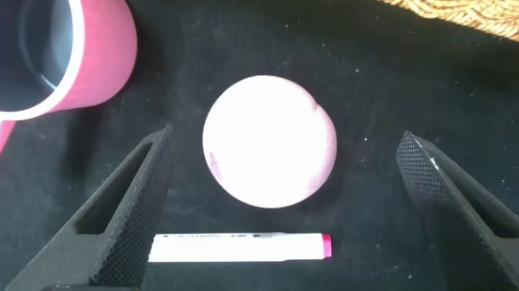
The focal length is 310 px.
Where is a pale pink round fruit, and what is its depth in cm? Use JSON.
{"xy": [269, 130], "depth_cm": 14.1}
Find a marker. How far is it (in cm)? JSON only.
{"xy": [221, 247], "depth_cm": 18.9}
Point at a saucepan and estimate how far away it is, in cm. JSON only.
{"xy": [52, 33], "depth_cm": 18.6}
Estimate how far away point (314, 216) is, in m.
0.189
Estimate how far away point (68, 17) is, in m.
0.183
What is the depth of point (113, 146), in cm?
19.8
